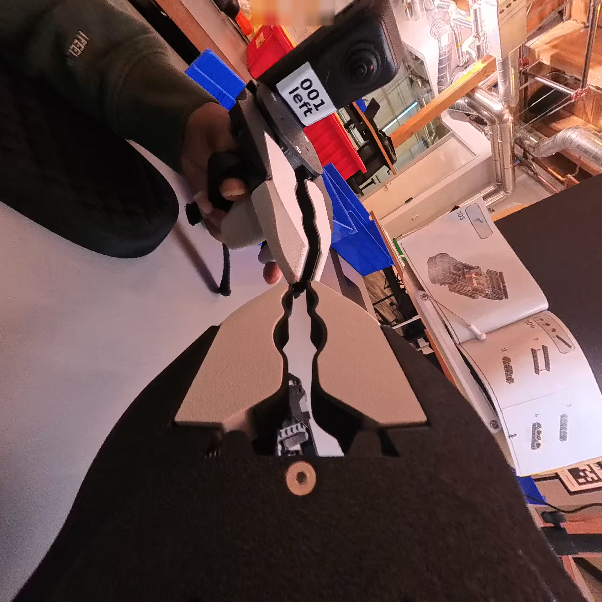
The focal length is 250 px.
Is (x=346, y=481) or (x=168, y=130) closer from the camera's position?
(x=346, y=481)

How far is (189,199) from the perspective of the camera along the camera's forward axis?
0.30 meters

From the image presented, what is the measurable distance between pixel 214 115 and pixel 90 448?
0.23 meters

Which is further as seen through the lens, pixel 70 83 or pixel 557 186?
pixel 557 186

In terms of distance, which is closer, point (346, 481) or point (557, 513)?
point (346, 481)

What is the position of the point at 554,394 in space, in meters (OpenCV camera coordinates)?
(0.313, 0.115, 0.311)

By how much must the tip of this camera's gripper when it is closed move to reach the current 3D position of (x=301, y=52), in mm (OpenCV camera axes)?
(1, -153, 20)

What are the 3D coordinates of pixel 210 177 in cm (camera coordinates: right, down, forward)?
(-5.7, -7.7, 15.9)

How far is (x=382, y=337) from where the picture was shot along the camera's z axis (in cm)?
9.0

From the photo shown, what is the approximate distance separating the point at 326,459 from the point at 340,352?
36 mm

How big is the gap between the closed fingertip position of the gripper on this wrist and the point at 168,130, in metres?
0.17

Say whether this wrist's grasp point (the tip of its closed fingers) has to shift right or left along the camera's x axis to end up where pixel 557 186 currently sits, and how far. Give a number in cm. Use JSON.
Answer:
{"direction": "right", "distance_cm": 379.1}

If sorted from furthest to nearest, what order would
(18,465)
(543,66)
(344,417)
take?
(543,66) → (18,465) → (344,417)

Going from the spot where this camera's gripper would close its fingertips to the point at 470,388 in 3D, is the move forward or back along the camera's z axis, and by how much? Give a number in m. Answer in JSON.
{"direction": "forward", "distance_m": 0.203}

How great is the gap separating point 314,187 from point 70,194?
17.0cm

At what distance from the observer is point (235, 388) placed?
0.236ft

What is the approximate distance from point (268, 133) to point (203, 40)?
20.24 inches

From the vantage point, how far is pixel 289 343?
13.03 inches

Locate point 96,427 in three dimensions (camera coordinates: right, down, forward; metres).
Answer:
(-0.117, 0.072, 0.144)

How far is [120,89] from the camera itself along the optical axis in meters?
0.18

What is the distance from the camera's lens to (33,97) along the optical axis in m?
0.18

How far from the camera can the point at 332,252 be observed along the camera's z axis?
67.7cm

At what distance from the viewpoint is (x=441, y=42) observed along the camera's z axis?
4.00 meters

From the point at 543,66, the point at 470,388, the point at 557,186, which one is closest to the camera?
the point at 470,388

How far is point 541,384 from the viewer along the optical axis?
1.027ft

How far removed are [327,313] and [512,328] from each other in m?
0.37

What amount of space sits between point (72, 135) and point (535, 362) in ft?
1.74
